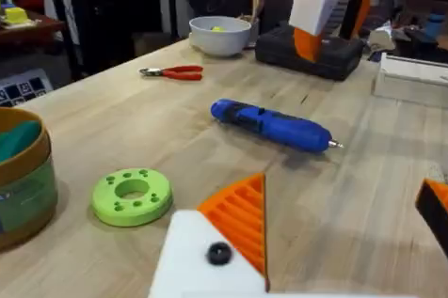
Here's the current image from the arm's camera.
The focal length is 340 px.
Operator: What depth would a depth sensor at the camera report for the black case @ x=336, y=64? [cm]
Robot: 75.8 centimeters
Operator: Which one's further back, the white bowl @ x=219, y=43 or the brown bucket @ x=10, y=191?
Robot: the white bowl
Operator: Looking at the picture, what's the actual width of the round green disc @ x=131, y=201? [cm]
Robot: 8.6 centimeters
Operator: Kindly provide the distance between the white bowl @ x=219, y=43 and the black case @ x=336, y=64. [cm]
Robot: 27.6 centimeters
